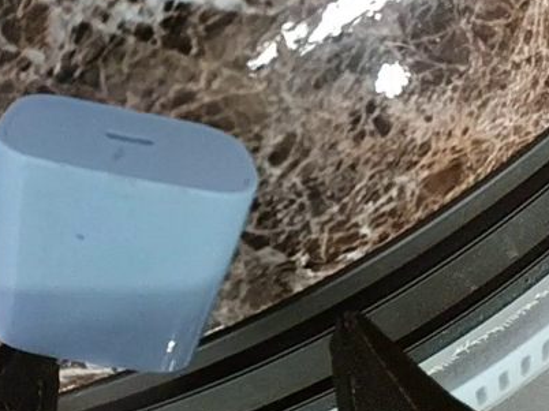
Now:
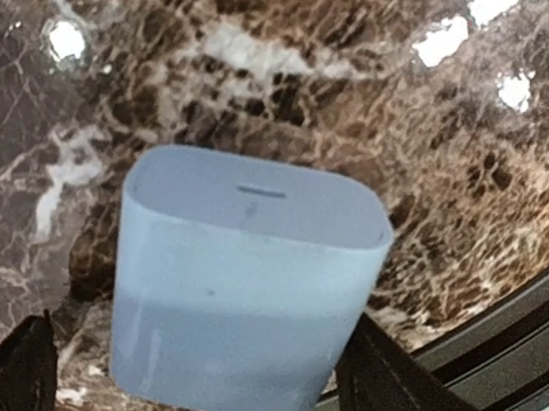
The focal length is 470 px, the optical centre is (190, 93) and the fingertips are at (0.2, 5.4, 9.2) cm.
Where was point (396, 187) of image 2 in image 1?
[279, 124]
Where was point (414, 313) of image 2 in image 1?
[294, 255]
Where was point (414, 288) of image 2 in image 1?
[294, 229]
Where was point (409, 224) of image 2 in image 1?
[290, 162]
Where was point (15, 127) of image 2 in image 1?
out of view
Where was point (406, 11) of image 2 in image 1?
out of view
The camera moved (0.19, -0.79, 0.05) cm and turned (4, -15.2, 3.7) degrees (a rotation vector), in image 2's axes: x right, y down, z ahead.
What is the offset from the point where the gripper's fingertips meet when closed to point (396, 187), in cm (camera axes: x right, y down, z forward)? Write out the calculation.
In image 1: (279, 124)
Lens distortion: too large to triangulate
Depth by eye ≈ 8.4 cm
Right of the camera ≈ 4.0 cm
Down from the camera ≈ 1.8 cm
From the fingertips = (right, down, depth) − fingertips = (4.0, 1.8, 8.4) − (0.2, 5.4, 9.2) = (3.8, -3.6, -0.8) cm
Would closing now pinch that exact spot? no
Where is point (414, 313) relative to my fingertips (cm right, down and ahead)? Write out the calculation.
In image 1: (294, 255)
Lens distortion: too large to triangulate
Depth by eye ≈ 9.0 cm
Right of the camera ≈ 5.1 cm
Down from the camera ≈ 5.0 cm
From the fingertips = (right, down, depth) − fingertips = (5.1, 5.0, 9.0) − (0.2, 5.4, 9.2) = (4.9, -0.4, -0.2) cm
Would closing now pinch that exact spot? maybe
